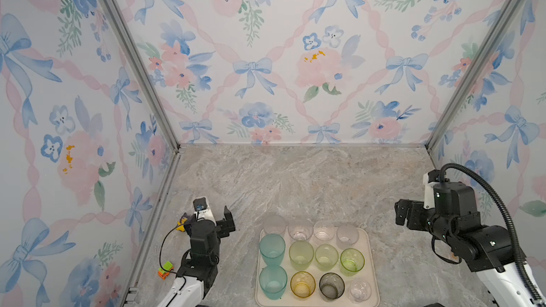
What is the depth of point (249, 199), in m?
1.060
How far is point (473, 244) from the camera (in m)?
0.462
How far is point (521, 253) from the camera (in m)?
0.447
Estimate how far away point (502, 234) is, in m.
0.462
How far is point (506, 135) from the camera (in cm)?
85.5
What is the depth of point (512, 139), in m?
0.829
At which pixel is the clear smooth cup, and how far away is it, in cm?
(302, 229), 90.9 cm
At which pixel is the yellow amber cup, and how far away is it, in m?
(303, 284), 0.840 m
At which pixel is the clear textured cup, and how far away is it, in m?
(276, 225), 0.947 m
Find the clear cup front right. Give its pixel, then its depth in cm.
(366, 213), 102.1 cm
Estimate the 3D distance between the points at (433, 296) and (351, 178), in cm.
51.0
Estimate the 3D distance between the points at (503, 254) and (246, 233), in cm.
73.1
